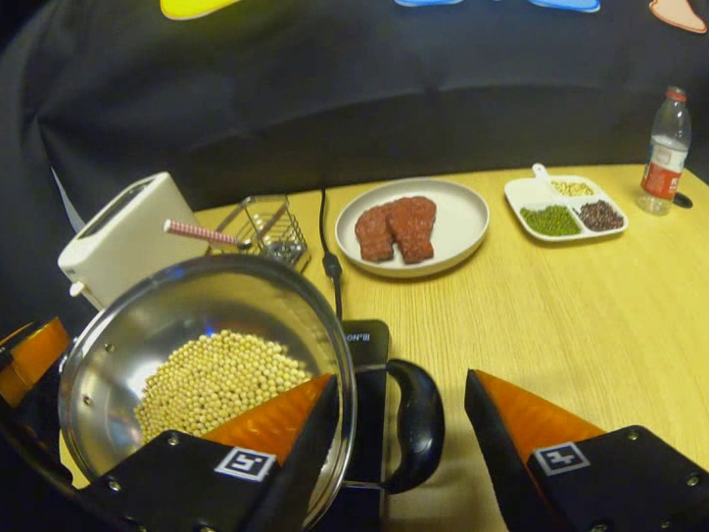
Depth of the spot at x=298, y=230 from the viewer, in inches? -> 15.4
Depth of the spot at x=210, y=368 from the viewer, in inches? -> 9.3
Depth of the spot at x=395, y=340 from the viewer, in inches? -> 11.9
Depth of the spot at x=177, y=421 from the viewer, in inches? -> 7.7
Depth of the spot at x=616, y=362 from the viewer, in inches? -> 7.9
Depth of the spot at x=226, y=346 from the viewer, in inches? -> 9.9
